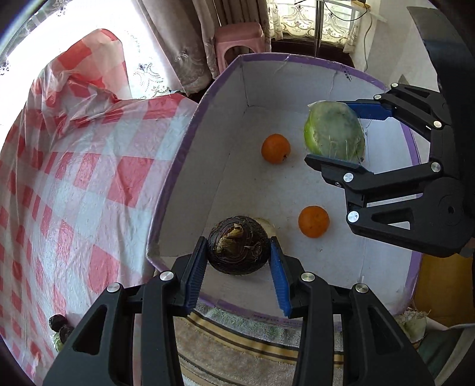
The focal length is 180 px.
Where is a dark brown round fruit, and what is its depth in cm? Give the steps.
Location: (238, 243)
Edges: (207, 245), (270, 245)
Span in the image = 270 - 207 = 63 px
Real span ~ 4.0 cm
Distance from the camera = focal length * real span / span in the image = 180 * 4.0 / 63 = 11.4 cm
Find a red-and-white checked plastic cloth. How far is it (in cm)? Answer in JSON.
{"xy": [88, 157], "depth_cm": 20.8}
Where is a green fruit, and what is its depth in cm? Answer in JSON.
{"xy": [334, 133], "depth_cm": 12.7}
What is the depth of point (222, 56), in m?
0.831
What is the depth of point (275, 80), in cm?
25.5
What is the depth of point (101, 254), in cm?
15.4
